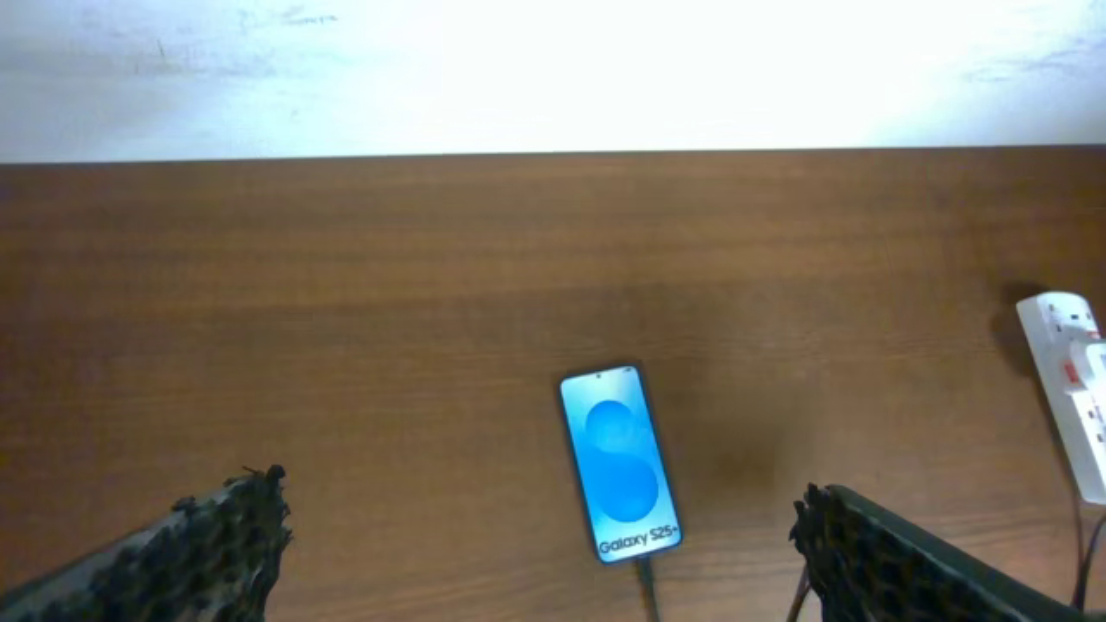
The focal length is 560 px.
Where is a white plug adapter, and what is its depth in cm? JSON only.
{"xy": [1058, 320], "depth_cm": 57.1}
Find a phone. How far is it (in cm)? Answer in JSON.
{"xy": [616, 450], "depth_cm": 48.8}
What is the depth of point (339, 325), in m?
0.498
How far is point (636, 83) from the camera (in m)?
0.494
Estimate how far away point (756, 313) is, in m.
0.555
